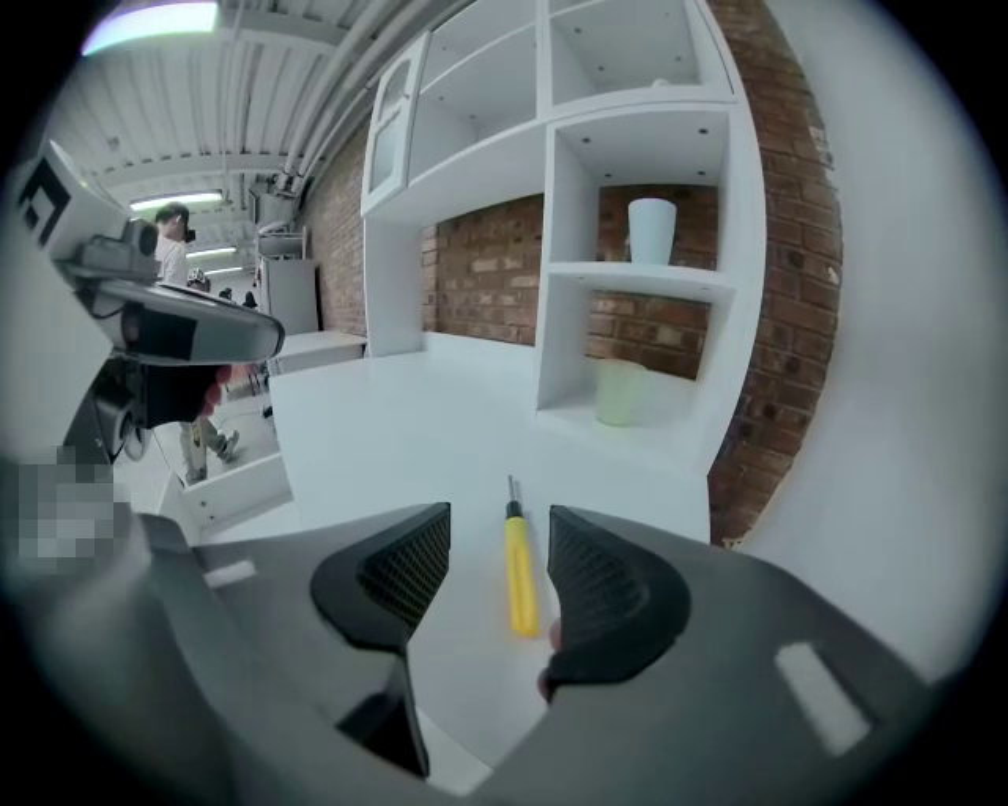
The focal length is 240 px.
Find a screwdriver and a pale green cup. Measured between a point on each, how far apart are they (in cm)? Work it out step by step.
Screwdriver: at (518, 575), depth: about 15.6 cm
Pale green cup: at (621, 391), depth: about 35.8 cm
Offset across the image: about 22.8 cm
Depth offset = 35.8 - 15.6 = 20.2 cm
Total distance = sqrt(offset across the image^2 + depth offset^2) = sqrt(22.8^2 + 20.2^2) = 30.5 cm
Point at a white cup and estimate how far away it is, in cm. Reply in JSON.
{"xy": [649, 230], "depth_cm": 29.8}
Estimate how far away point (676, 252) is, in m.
0.449
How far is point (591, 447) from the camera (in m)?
0.339
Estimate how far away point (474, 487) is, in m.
0.262
